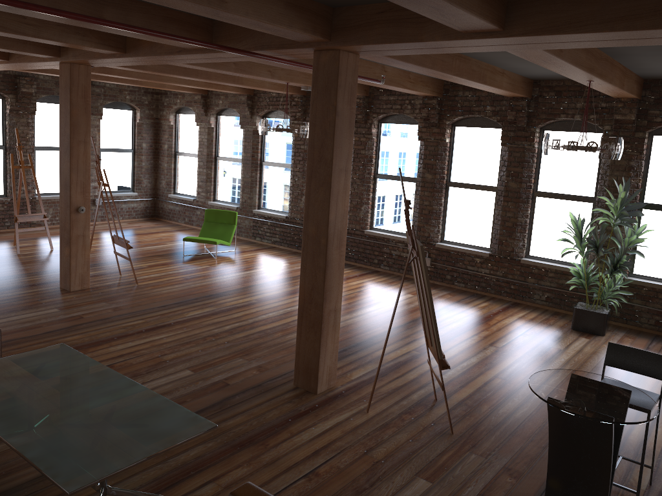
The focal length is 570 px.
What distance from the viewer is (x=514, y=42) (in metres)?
3.97

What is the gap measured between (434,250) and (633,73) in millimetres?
4058

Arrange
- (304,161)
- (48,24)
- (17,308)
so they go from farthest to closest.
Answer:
(304,161), (17,308), (48,24)

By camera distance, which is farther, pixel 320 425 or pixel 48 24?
pixel 48 24

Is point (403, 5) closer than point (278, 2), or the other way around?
point (403, 5)

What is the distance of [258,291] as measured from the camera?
28.0 feet

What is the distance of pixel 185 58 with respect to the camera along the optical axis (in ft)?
20.2

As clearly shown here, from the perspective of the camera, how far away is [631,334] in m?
7.67

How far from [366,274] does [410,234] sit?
5.46 meters

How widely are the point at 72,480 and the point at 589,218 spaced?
24.9ft

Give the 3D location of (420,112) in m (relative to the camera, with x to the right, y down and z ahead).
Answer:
(1.51, -1.84, 9.68)

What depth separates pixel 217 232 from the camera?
438 inches

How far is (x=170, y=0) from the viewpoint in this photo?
3.59 meters

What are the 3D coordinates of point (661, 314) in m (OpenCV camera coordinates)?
(4.45, 1.26, 7.73)

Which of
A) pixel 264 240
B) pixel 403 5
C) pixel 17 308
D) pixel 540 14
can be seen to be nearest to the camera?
pixel 403 5

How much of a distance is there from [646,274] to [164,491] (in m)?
6.99

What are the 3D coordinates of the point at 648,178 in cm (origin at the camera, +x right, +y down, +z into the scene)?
(436, -59, 788)

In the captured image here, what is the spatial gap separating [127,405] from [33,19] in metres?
4.07

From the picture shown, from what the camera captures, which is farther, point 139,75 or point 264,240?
point 264,240

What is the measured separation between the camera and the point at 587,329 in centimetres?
761

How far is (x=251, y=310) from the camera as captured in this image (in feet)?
24.9

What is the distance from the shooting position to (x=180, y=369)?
221 inches

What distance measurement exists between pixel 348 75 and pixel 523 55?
1465 millimetres
